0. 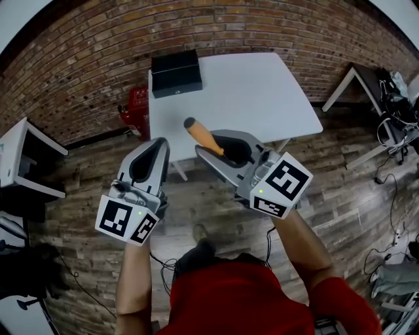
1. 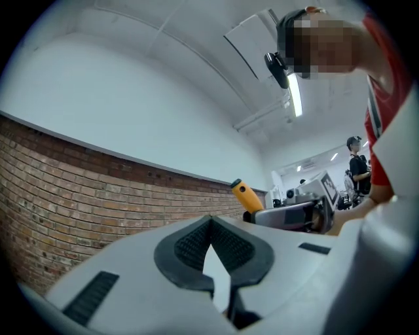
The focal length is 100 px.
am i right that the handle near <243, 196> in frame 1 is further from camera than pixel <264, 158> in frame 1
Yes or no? no
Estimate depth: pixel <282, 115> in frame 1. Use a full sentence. The estimated depth of pixel <282, 115> in frame 1 from the camera is 2.05 m.
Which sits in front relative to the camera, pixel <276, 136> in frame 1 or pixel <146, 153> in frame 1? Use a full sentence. When pixel <276, 136> in frame 1 and pixel <146, 153> in frame 1 are compared by distance to the camera, the closer is pixel <146, 153> in frame 1.
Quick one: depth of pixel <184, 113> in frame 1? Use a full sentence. The photo places pixel <184, 113> in frame 1 at a depth of 1.14 m.
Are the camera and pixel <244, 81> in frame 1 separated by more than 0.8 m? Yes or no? yes
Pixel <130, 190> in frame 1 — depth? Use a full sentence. The range from the camera to pixel <130, 190> in frame 1 is 0.64 m.
